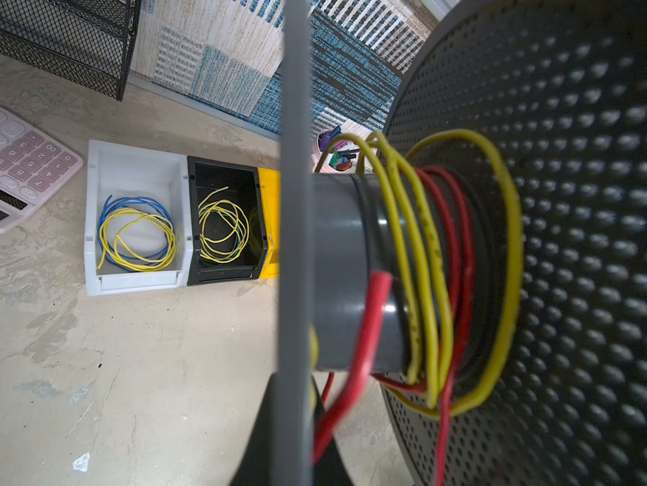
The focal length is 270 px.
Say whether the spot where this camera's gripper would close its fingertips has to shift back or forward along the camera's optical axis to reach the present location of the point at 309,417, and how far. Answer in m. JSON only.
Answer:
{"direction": "back", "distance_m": 0.044}

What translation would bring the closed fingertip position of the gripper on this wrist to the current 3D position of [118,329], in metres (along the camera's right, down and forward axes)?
(-0.272, 0.063, 0.254)

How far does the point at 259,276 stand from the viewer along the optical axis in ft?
1.543

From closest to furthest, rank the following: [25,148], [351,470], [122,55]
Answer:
[25,148], [122,55], [351,470]

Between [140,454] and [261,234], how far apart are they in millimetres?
319

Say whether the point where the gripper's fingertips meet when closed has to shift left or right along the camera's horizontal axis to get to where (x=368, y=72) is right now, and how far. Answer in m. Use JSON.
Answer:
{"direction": "right", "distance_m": 0.099}

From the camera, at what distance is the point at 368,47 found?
0.499m

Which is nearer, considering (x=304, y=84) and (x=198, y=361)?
(x=304, y=84)

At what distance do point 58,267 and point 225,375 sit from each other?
273mm

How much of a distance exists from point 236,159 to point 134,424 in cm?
43.9

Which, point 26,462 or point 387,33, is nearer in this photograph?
point 26,462

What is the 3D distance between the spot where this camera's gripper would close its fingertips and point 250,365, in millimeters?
405

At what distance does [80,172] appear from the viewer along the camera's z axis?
1.185ft

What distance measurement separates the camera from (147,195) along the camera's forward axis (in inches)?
15.92

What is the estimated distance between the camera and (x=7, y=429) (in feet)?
0.870

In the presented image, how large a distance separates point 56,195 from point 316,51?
1.542ft

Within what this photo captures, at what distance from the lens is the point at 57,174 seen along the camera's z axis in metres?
0.329

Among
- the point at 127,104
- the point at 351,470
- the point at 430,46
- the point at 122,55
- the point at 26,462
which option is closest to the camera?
the point at 430,46

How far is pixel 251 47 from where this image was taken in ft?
1.528

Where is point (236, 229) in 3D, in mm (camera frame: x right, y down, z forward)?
(-160, -23, 477)

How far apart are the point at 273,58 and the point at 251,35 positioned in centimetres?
5.4

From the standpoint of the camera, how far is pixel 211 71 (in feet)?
1.610

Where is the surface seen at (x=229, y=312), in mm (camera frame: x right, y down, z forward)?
(-164, 111, 454)

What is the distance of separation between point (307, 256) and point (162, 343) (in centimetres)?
43.0

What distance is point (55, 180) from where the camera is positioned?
1.071ft

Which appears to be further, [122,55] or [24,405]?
[122,55]

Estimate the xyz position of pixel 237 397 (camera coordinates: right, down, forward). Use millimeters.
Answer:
(-141, 231, 429)
